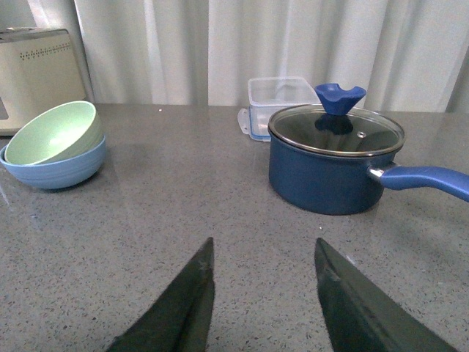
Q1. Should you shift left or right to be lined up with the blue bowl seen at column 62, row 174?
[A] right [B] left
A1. B

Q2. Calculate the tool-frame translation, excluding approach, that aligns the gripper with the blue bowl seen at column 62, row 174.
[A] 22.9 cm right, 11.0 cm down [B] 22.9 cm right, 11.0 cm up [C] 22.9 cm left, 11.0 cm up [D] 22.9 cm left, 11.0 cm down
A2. D

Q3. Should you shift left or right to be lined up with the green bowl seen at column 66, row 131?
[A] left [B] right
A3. A

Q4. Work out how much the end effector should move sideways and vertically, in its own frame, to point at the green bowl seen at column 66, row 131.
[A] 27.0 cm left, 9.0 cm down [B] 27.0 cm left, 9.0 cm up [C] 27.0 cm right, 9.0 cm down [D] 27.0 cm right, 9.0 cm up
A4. A

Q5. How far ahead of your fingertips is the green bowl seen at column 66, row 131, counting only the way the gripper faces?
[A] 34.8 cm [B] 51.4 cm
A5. A

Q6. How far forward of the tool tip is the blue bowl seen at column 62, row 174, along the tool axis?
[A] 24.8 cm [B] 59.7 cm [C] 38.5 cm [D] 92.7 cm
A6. A

